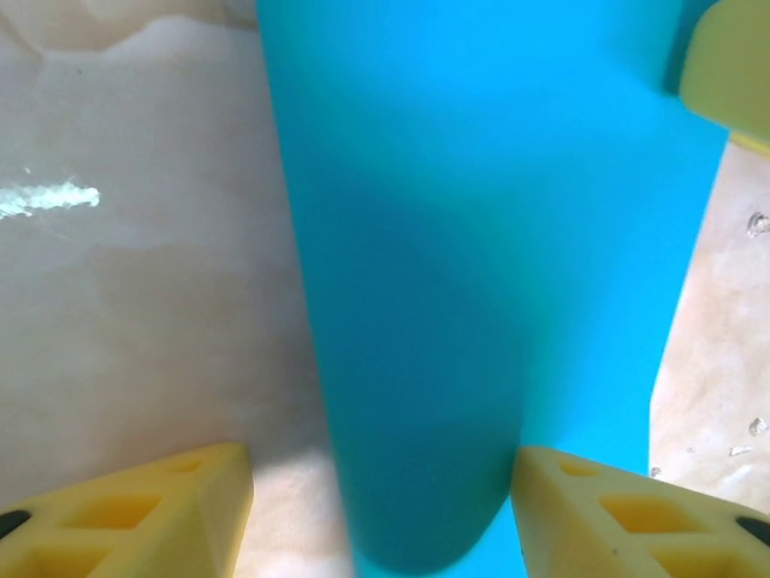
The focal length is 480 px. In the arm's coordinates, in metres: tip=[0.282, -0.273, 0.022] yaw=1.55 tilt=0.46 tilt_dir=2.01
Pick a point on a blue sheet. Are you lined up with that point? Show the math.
Blue sheet: pixel (498, 165)
Where the gripper would land: (365, 444)
Gap right in the image ≈ 0.027 m
Gap up in the image ≈ 0.058 m
Image right, in the arm's axes = (cos(yaw), sin(yaw)) = (cos(1.55), sin(1.55)) = (0.021, 1.000)
Image up, in the arm's axes = (-sin(yaw), cos(yaw)) = (-1.000, 0.021)
Move = gap right × image right + gap up × image up = 0.027 × (0.021, 1.000) + 0.058 × (-1.000, 0.021) = (-0.057, 0.028) m
New position = tip + move = (0.282, -0.273) + (-0.057, 0.028) = (0.225, -0.245) m
Distance to move = √((-0.057)² + 0.028²) = 0.064 m
Lined up (within 0.02 m)? 0.064 ≥ 0.02, so no
